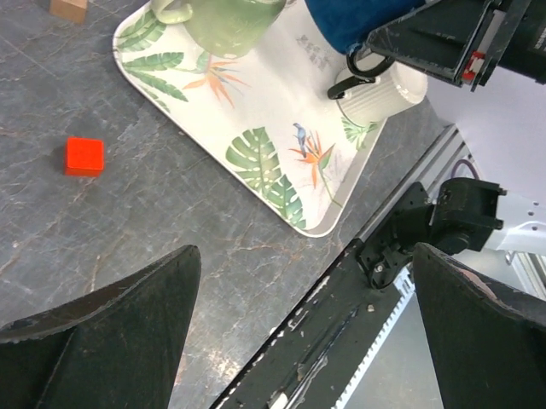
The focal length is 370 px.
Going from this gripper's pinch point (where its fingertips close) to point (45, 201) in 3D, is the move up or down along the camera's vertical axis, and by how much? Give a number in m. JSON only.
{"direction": "up", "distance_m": 0.021}

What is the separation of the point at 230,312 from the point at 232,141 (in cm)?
18.0

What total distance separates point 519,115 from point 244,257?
1.840 ft

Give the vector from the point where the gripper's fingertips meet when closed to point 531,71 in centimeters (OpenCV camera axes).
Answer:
(17.5, -11.7, 10.1)

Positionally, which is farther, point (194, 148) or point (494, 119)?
point (494, 119)

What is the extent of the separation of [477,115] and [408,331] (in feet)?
1.412

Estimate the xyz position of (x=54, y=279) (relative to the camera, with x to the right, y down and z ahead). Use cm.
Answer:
(-16.9, 5.8, 30.3)

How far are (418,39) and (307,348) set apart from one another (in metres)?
0.330

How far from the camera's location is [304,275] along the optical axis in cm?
43.2

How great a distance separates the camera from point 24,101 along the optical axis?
0.315m

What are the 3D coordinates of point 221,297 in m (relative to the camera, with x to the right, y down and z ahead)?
(-0.050, 0.093, 0.373)

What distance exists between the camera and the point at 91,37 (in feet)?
1.163

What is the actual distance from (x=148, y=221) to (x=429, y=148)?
1.644 feet

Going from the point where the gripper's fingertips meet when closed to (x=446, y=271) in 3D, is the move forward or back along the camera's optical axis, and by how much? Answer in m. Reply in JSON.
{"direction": "back", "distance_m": 0.041}

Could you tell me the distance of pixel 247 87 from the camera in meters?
0.432

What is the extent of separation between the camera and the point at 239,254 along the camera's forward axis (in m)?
0.392

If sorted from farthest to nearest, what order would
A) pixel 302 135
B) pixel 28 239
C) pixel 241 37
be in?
pixel 302 135 > pixel 241 37 > pixel 28 239

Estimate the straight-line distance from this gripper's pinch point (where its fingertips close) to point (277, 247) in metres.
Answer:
0.273

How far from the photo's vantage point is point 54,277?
303 millimetres

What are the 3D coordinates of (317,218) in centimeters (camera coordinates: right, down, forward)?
(5.6, 1.7, 45.6)

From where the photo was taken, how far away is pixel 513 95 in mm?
603

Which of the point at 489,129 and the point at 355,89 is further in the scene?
the point at 489,129

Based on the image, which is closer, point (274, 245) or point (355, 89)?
point (274, 245)

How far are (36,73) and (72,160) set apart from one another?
87 millimetres

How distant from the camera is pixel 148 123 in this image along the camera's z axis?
36.7 centimetres

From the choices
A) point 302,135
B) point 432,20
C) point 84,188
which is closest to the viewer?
point 432,20

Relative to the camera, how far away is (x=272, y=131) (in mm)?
441
